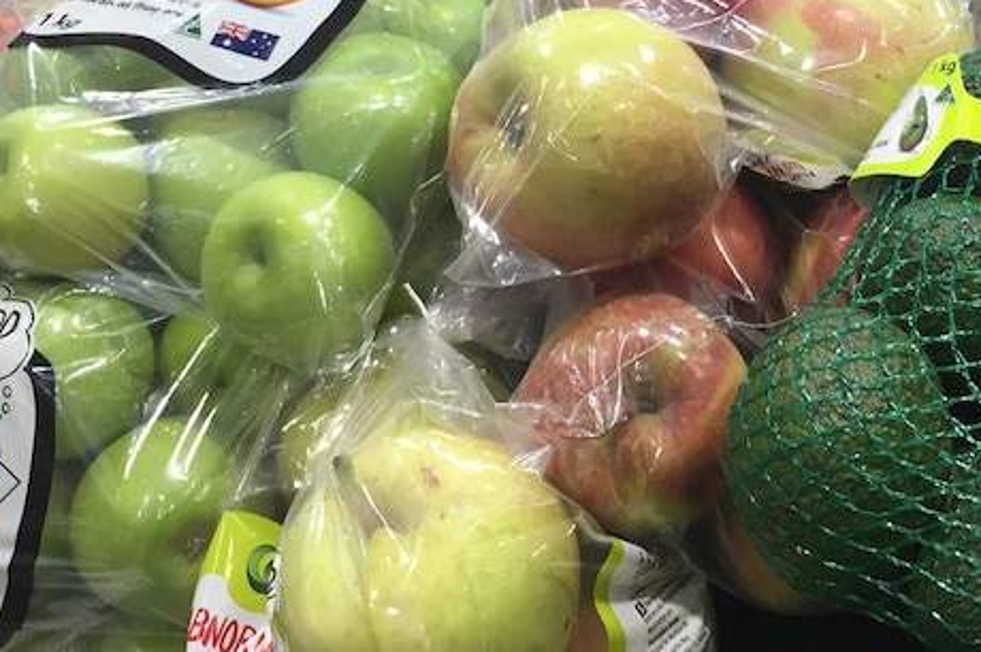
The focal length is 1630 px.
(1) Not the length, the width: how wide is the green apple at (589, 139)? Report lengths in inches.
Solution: 3.0
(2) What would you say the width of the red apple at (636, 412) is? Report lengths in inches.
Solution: 2.6
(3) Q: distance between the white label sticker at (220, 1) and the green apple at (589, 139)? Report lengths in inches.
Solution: 6.0
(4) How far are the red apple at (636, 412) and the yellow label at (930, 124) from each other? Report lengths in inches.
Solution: 4.3
